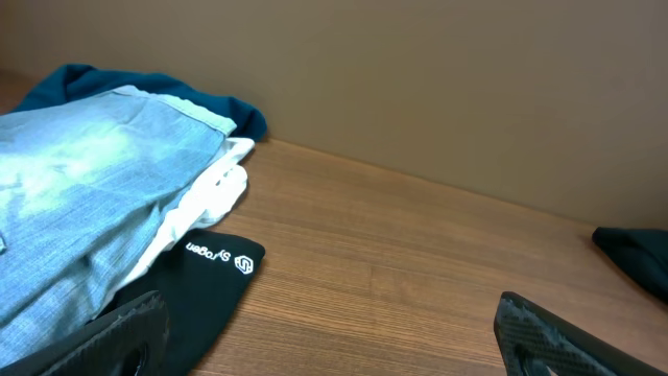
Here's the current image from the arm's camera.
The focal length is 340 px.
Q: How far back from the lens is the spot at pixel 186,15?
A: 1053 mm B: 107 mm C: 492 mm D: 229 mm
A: C
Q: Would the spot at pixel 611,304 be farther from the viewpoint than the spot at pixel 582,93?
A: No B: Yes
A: A
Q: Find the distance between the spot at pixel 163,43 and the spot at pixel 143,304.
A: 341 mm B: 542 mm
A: B
